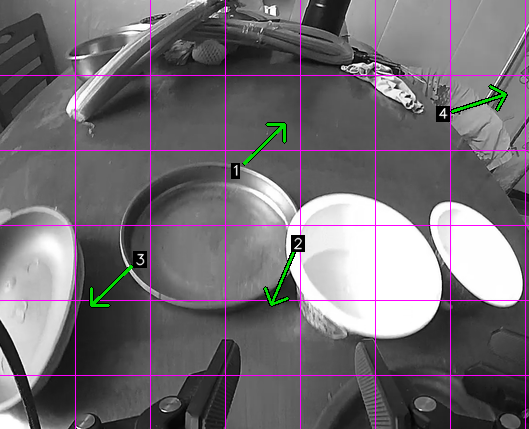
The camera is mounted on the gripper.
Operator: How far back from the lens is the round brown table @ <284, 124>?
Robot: 14.9 in
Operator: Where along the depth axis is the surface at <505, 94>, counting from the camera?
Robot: 47.6 in
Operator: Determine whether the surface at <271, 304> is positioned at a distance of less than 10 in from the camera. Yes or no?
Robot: yes
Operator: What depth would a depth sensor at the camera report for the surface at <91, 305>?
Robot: 7.2 in
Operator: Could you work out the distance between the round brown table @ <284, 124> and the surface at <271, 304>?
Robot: 9.9 in
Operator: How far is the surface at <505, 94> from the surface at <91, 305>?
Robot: 77.8 in
